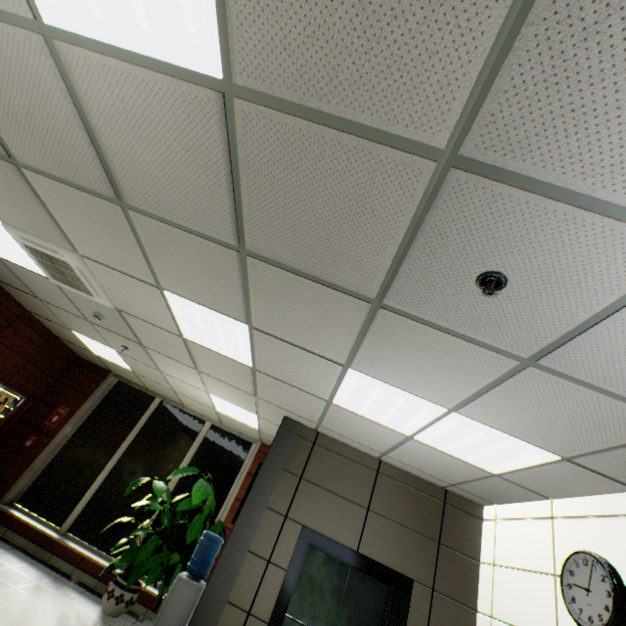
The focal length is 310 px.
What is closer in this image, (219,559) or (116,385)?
(219,559)

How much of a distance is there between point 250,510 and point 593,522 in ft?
12.0

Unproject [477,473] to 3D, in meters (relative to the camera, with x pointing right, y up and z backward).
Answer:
(1.92, -1.88, -3.65)

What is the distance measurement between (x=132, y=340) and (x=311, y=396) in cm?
313

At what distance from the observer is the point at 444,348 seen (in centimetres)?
217

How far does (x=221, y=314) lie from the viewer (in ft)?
10.2

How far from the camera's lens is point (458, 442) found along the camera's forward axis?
3.21 m

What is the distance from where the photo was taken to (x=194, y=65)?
1367 mm

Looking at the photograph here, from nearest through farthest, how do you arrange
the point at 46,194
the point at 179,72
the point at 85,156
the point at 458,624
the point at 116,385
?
the point at 179,72, the point at 85,156, the point at 46,194, the point at 458,624, the point at 116,385

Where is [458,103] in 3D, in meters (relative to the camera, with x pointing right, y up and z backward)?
(0.52, 0.75, -1.12)

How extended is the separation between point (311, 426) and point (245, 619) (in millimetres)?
2248

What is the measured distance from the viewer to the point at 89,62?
1550 mm

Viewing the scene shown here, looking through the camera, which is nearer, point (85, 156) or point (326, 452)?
point (85, 156)

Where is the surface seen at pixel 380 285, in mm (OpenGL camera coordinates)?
(426, 175, -1960)

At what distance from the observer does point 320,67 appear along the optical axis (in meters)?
1.19

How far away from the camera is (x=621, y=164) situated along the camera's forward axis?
3.52 ft

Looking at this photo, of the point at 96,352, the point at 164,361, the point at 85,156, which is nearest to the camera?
the point at 85,156

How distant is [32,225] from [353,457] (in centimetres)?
481

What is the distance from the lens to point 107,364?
717 cm

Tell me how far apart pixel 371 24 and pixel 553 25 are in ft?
1.76

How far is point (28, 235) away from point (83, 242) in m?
0.87

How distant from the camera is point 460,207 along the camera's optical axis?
4.57 ft

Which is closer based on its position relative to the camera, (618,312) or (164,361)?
(618,312)
